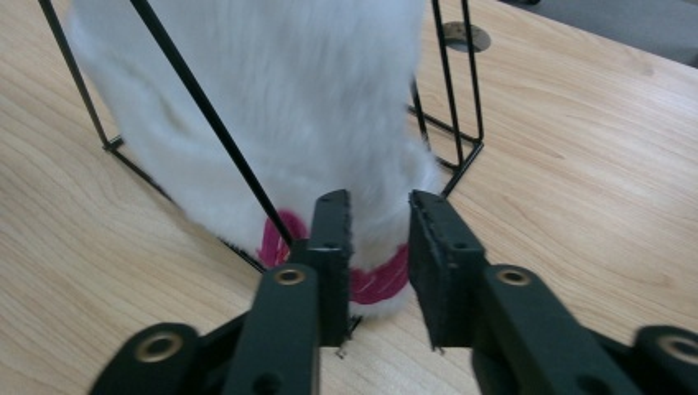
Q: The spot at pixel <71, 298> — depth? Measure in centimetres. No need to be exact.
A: ~17 centimetres
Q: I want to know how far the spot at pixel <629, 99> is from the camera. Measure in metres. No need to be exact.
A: ~0.29 metres
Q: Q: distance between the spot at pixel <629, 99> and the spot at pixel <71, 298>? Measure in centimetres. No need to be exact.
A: ~40 centimetres
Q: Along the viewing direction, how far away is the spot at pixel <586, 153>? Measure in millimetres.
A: ~249 millimetres
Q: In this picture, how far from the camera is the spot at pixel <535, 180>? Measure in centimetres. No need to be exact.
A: ~23 centimetres
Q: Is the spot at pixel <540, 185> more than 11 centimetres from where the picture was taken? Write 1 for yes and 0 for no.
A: 1
